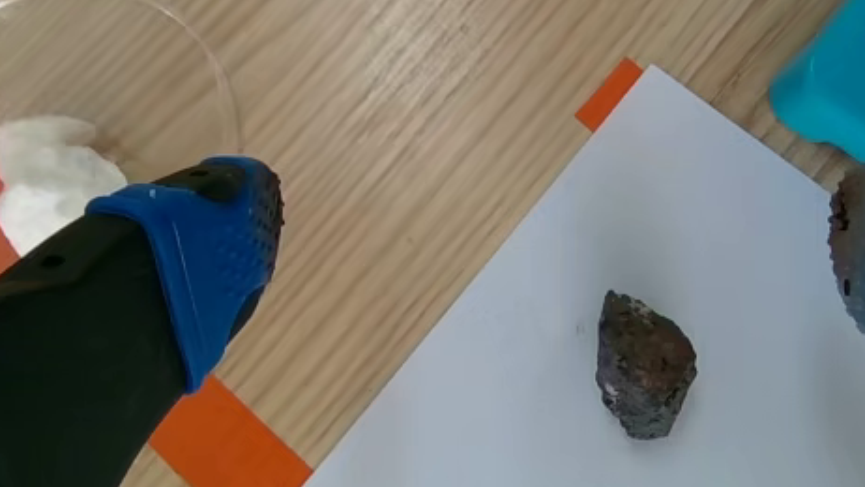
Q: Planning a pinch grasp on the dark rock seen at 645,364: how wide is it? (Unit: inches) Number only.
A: 0.7
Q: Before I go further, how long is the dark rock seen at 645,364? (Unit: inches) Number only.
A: 1.1
